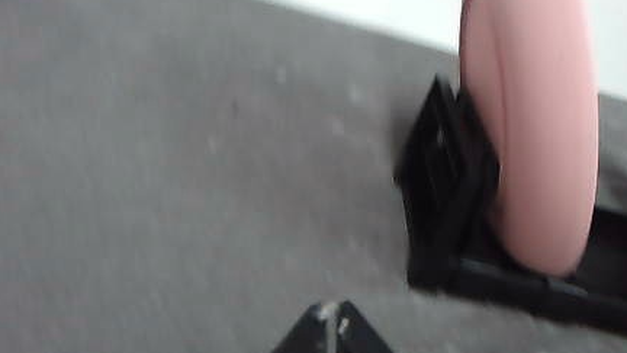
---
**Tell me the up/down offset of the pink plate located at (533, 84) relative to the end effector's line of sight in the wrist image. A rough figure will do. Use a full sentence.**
To bring the jaws onto the pink plate located at (533, 84) vertically in the wrist view, the gripper should travel 6 mm up.

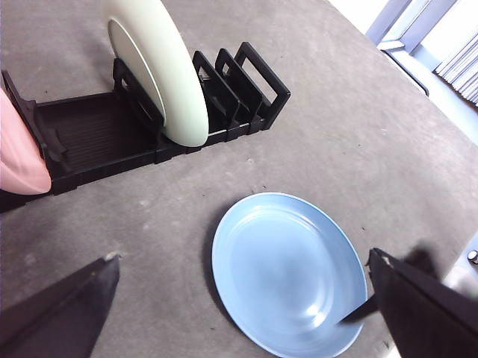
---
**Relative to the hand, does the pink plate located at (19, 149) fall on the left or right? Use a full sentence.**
With the gripper as reference, the pink plate located at (19, 149) sits to the left.

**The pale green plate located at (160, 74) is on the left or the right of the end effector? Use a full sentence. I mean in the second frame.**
With the gripper as reference, the pale green plate located at (160, 74) sits to the left.

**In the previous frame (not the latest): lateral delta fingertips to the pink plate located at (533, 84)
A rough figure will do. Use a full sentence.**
Measured sideways from the fingers, the position of the pink plate located at (533, 84) is 83 mm right.

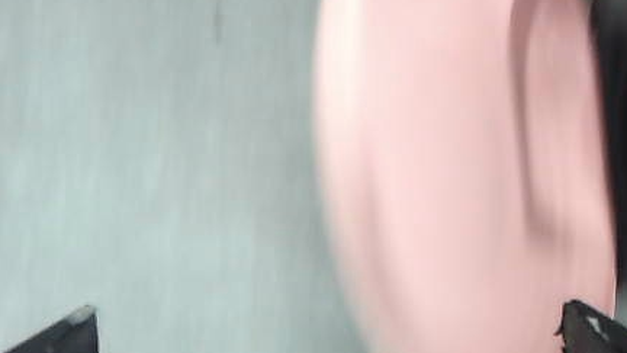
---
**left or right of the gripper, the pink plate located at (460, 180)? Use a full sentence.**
In this image, the pink plate located at (460, 180) sits on the gripper's right.

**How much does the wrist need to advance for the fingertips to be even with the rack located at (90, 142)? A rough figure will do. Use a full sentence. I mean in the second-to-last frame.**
The remaining forward travel before the fingers are even with the rack located at (90, 142) is 295 mm.

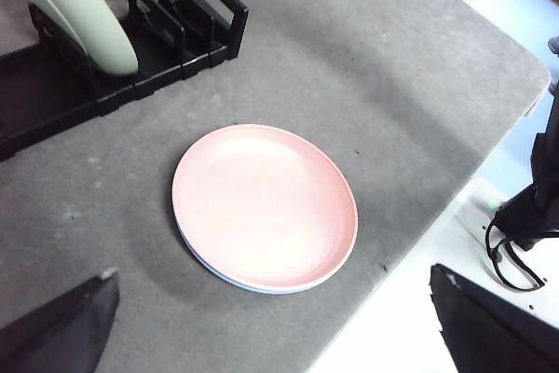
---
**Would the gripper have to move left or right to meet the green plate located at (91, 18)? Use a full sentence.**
In the photo, the green plate located at (91, 18) is found to the left of the gripper.

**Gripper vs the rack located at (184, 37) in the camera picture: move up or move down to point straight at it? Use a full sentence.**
To point right at the rack located at (184, 37), the image-frame shift for the gripper is up.

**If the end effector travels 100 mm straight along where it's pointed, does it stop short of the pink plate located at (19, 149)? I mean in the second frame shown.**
Yes.

